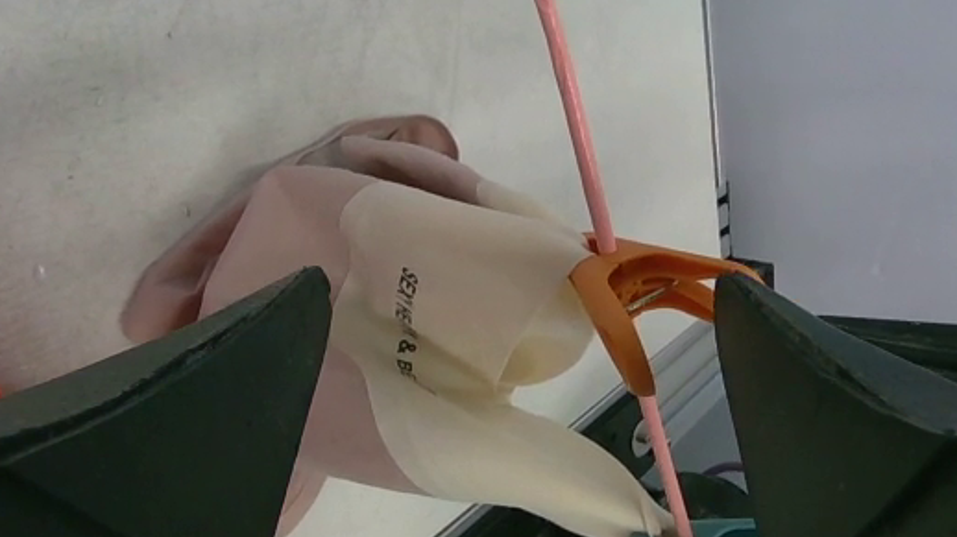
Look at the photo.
To put the orange clip at (636, 279) dead centre, is aiming the camera a bit more to the right the correct fix?
A) no
B) yes
-> B
If something struck the orange clip at (636, 279) on its right as seen in the photo, would the orange clip at (636, 279) move toward the middle or the edge of the frame?
A) the edge
B) the middle
-> B
